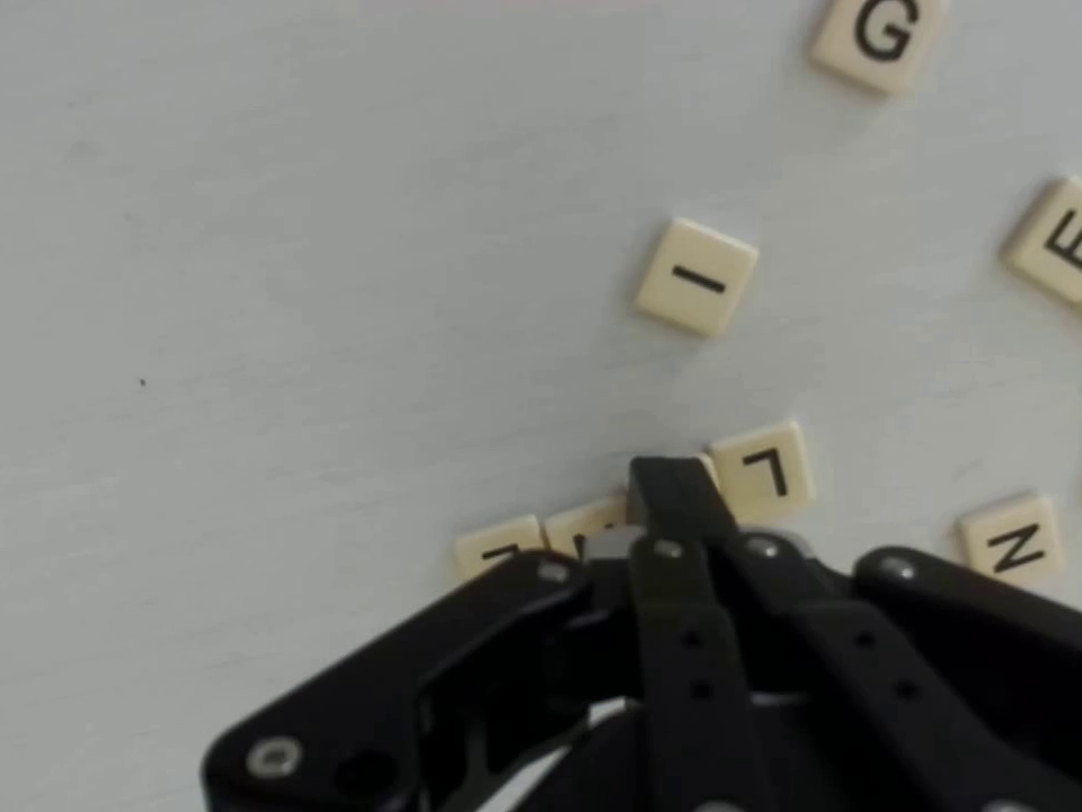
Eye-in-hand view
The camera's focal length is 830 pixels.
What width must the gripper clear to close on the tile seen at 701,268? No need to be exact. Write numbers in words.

nineteen millimetres

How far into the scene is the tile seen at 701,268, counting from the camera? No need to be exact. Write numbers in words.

one hundred fifty-nine millimetres

